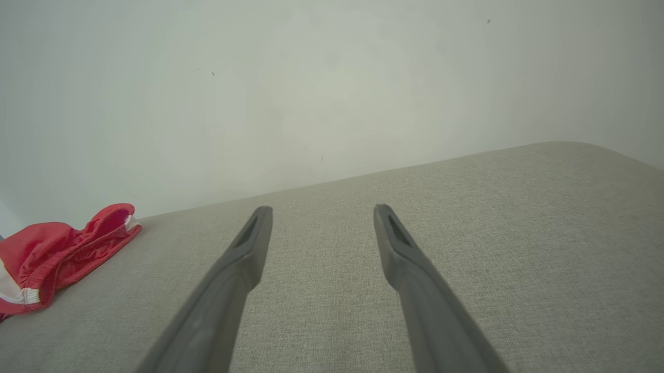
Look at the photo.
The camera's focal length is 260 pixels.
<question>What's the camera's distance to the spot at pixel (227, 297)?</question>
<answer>~7.1 centimetres</answer>
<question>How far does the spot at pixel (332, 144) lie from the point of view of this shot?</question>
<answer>~62.7 centimetres</answer>
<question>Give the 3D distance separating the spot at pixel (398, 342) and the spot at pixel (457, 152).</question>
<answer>~53.3 centimetres</answer>
